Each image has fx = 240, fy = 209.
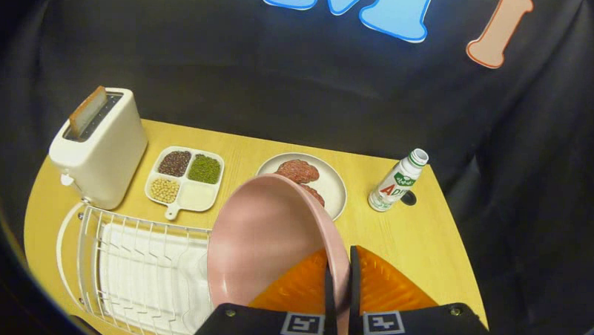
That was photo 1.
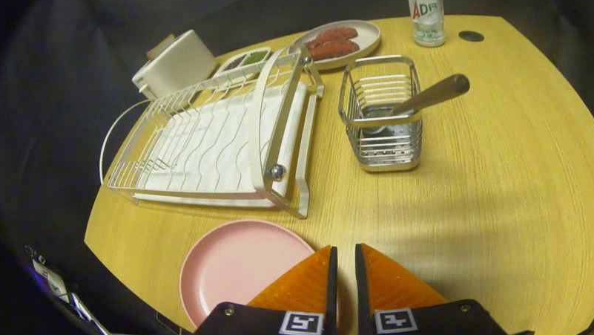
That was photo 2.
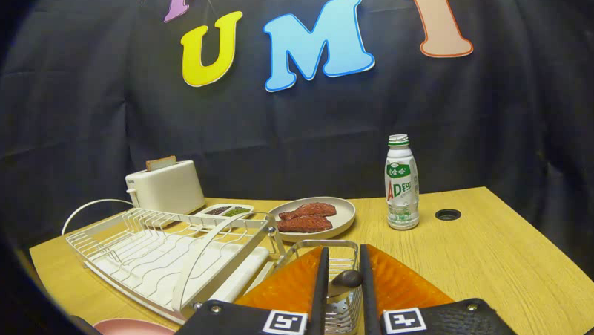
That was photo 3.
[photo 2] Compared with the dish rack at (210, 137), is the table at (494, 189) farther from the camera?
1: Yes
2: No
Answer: 2
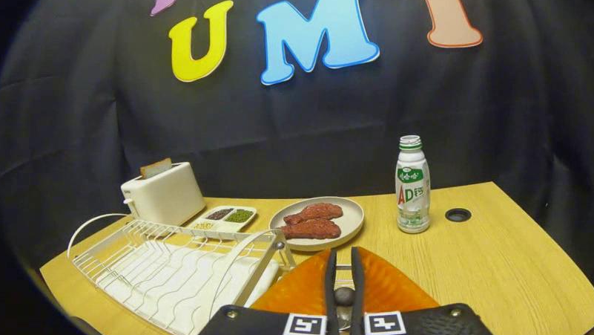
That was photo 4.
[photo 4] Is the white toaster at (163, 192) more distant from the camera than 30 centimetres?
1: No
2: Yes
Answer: 2
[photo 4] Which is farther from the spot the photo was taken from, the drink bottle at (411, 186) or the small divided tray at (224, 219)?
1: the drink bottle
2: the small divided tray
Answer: 2
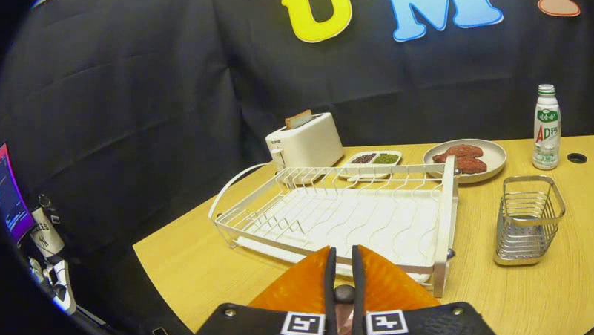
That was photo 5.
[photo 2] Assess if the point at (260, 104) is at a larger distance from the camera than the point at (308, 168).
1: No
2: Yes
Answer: 1
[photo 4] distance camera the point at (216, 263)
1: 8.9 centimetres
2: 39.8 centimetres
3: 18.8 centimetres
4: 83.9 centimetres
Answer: 2
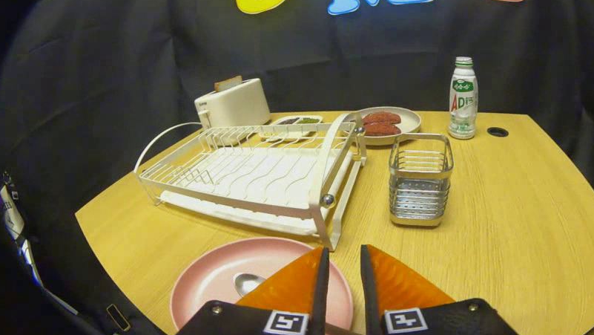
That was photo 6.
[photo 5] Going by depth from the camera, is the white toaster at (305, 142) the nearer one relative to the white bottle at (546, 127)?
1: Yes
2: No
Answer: 2
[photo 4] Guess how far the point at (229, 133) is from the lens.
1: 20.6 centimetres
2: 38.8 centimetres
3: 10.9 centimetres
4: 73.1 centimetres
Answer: 4
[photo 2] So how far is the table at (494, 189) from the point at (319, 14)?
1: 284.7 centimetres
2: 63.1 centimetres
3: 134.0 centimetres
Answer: 2
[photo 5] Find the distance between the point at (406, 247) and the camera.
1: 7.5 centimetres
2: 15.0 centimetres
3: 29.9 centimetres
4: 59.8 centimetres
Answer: 3
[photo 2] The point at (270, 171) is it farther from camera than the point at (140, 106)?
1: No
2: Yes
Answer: 1
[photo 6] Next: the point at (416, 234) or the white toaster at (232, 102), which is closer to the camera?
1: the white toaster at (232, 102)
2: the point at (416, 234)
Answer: 2
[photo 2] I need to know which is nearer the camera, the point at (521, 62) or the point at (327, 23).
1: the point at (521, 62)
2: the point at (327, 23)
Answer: 1
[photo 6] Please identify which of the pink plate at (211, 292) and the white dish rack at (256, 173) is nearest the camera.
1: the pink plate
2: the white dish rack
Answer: 1
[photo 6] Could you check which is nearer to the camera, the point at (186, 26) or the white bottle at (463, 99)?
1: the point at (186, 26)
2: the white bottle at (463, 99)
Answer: 2
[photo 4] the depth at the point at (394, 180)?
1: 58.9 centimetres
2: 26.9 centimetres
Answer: 1
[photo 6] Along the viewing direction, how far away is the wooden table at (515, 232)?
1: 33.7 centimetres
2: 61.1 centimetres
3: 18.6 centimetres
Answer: 3
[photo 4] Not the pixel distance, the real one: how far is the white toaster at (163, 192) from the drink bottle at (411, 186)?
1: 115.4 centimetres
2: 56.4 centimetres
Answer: 2
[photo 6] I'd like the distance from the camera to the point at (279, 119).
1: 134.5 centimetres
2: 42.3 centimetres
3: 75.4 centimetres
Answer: 3
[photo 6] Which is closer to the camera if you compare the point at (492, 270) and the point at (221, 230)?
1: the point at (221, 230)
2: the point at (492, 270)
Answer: 2
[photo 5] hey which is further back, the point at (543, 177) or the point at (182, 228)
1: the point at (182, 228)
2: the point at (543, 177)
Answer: 1
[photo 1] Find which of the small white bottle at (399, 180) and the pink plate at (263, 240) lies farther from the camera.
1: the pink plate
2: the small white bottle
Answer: 2
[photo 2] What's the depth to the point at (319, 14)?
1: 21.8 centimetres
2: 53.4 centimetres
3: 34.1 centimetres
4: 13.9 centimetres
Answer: 2
